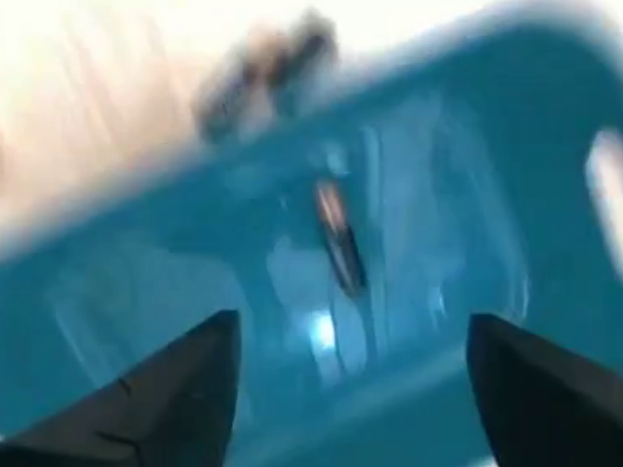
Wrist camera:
1. What's the spatial distance between the thin dark battery @ 338,236 and point 454,365 (cm)?
7.6 centimeters
2. depth of the thin dark battery @ 338,236
[cm]
21.2 centimeters
3. How far away from the viewer does point 618,235 sit (cm)?
23.8 centimeters
4. What's the camera's distance to point 352,228 (cm)?
21.4 centimeters
5. Depth of point 460,230 from the viewer (cm)?
22.2 centimeters
6. How far is it from point 618,235 over to point 352,228 (cm)?
12.0 centimeters
7. Pick the nearer of point 165,123 and point 482,416.
Point 482,416
8. How far is point 157,345 from me, looking through this camera (cm)?
20.9 centimeters
